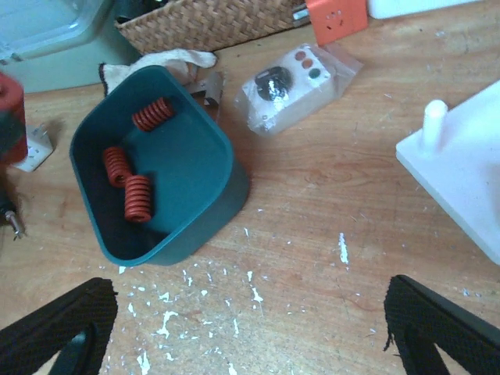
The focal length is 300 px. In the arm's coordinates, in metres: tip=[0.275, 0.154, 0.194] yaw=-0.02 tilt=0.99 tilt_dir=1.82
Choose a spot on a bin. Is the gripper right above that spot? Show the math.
Bin: pixel (195, 187)
Where the gripper would land: (338, 320)
Error right in the image ~ -0.144 m
Error up in the image ~ 0.145 m
Image right, in the arm's axes = (cos(yaw), sin(yaw)) = (cos(-0.02), sin(-0.02)) = (1.000, -0.020)
Image up, in the arm's axes = (-sin(yaw), cos(yaw)) = (0.020, 1.000)
Move = error right * image right + error up * image up = -0.144 * (1.000, -0.020) + 0.145 * (0.020, 1.000) = (-0.141, 0.148) m
Target = tip + move = (0.275, 0.154) + (-0.141, 0.148) = (0.134, 0.302) m
Distance to move = sqrt((-0.141)**2 + 0.148**2) = 0.204 m
Lined up (within 0.02 m)? 0.204 >= 0.02, so no
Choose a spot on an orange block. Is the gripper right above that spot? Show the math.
Orange block: pixel (336, 17)
Where the gripper would land: (338, 320)
Error right in the image ~ 0.043 m
Error up in the image ~ 0.303 m
Image right, in the arm's axes = (cos(yaw), sin(yaw)) = (cos(-0.02), sin(-0.02)) = (1.000, -0.020)
Image up, in the arm's axes = (-sin(yaw), cos(yaw)) = (0.020, 1.000)
Move = error right * image right + error up * image up = 0.043 * (1.000, -0.020) + 0.303 * (0.020, 1.000) = (0.049, 0.302) m
Target = tip + move = (0.275, 0.154) + (0.049, 0.302) = (0.324, 0.456) m
Distance to move = sqrt(0.049**2 + 0.302**2) = 0.306 m
Lined up (within 0.02 m)? 0.306 >= 0.02, so no
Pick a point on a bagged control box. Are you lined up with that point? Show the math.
Bagged control box: pixel (293, 82)
Where the gripper would land: (338, 320)
Error right in the image ~ -0.010 m
Error up in the image ~ 0.222 m
Image right, in the arm's axes = (cos(yaw), sin(yaw)) = (cos(-0.02), sin(-0.02)) = (1.000, -0.020)
Image up, in the arm's axes = (-sin(yaw), cos(yaw)) = (0.020, 1.000)
Move = error right * image right + error up * image up = -0.010 * (1.000, -0.020) + 0.222 * (0.020, 1.000) = (-0.006, 0.222) m
Target = tip + move = (0.275, 0.154) + (-0.006, 0.222) = (0.269, 0.376) m
Distance to move = sqrt((-0.006)**2 + 0.222**2) = 0.222 m
Lined up (within 0.02 m)? 0.222 >= 0.02, so no
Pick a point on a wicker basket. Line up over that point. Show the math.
Wicker basket: pixel (211, 23)
Where the gripper would land: (338, 320)
Error right in the image ~ -0.107 m
Error up in the image ~ 0.352 m
Image right, in the arm's axes = (cos(yaw), sin(yaw)) = (cos(-0.02), sin(-0.02)) = (1.000, -0.020)
Image up, in the arm's axes = (-sin(yaw), cos(yaw)) = (0.020, 1.000)
Move = error right * image right + error up * image up = -0.107 * (1.000, -0.020) + 0.352 * (0.020, 1.000) = (-0.100, 0.354) m
Target = tip + move = (0.275, 0.154) + (-0.100, 0.354) = (0.175, 0.508) m
Distance to move = sqrt((-0.100)**2 + 0.354**2) = 0.368 m
Lined up to begin with (within 0.02 m)? 0.368 >= 0.02, so no
